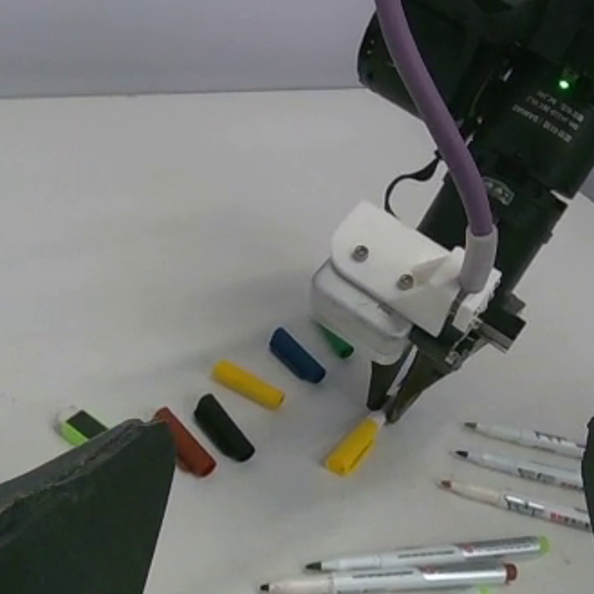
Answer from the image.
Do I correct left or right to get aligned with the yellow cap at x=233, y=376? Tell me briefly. Left, no doubt.
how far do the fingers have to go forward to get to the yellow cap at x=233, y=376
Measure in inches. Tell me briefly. Looks like 6.4 inches.
